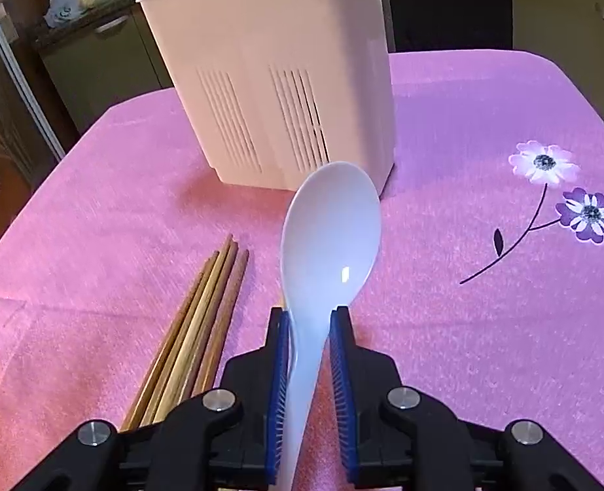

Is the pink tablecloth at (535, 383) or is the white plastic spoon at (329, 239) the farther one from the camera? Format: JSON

{"answer": "pink tablecloth"}

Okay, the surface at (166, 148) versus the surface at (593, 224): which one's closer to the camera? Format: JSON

{"answer": "surface at (593, 224)"}

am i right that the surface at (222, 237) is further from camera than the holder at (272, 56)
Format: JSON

{"answer": true}

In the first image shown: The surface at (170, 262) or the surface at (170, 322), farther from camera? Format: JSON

{"answer": "surface at (170, 262)"}

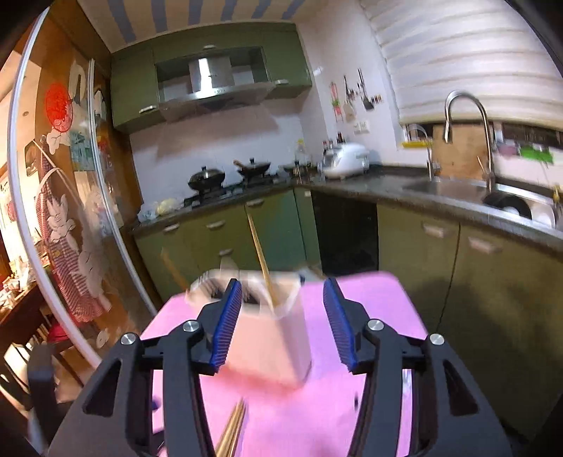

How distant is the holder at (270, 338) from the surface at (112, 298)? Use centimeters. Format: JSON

{"answer_cm": 110.6}

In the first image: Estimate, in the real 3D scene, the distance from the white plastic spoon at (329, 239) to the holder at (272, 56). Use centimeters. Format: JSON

{"answer_cm": 12.2}

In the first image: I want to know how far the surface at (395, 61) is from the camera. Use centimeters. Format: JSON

{"answer_cm": 41.0}

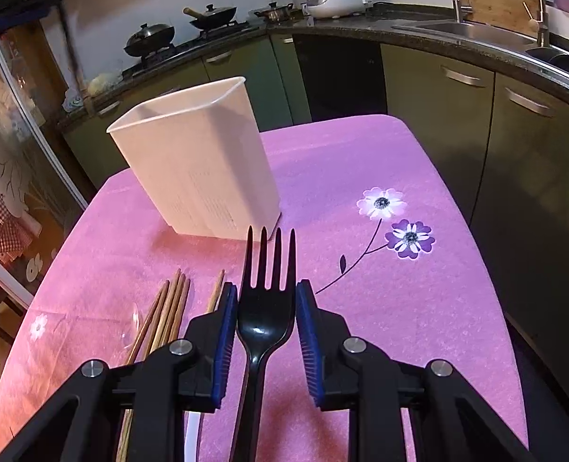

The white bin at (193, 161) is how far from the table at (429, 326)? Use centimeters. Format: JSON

{"answer_cm": 24.0}

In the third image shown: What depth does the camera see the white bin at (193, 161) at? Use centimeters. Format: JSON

{"answer_cm": 23.8}

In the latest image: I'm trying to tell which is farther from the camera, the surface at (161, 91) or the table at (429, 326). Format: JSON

{"answer": "surface at (161, 91)"}

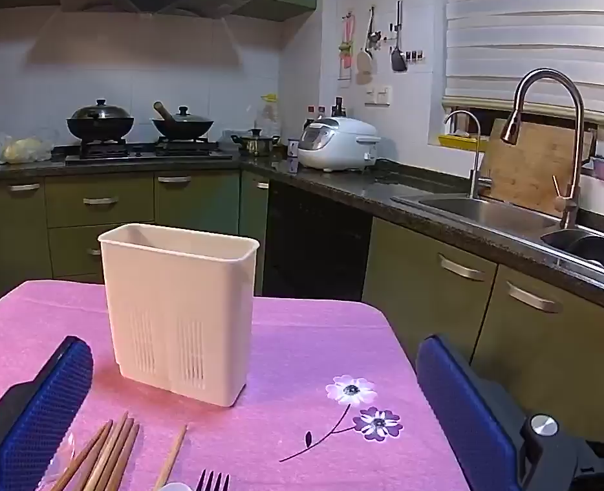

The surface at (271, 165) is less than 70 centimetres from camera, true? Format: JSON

{"answer": false}

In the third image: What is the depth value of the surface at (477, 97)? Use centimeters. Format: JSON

{"answer_cm": 52.8}

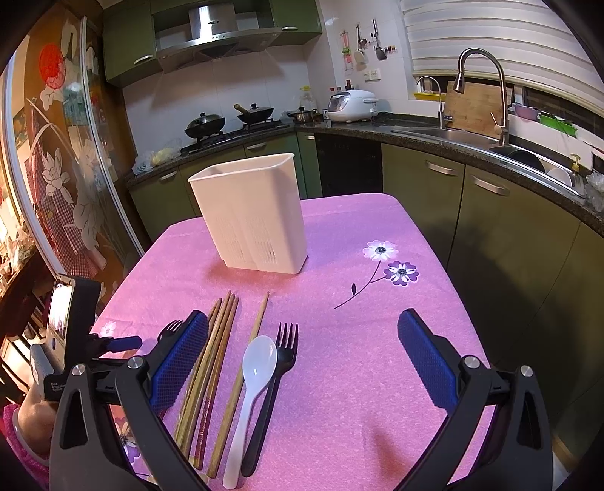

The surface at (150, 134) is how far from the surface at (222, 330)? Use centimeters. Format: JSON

{"answer_cm": 205.9}

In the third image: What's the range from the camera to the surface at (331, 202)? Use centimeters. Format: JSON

{"answer_cm": 32.6}

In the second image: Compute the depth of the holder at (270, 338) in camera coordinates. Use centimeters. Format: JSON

{"answer_cm": 21.1}

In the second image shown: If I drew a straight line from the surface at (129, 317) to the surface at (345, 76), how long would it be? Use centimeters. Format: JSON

{"answer_cm": 226.1}

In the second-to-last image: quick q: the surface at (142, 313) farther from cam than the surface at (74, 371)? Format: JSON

{"answer": true}

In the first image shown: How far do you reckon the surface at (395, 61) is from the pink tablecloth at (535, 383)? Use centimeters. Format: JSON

{"answer_cm": 37.0}

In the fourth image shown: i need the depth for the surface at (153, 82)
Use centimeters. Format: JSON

{"answer_cm": 193.7}

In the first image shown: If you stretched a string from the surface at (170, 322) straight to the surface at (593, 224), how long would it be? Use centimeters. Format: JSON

{"answer_cm": 26.9}

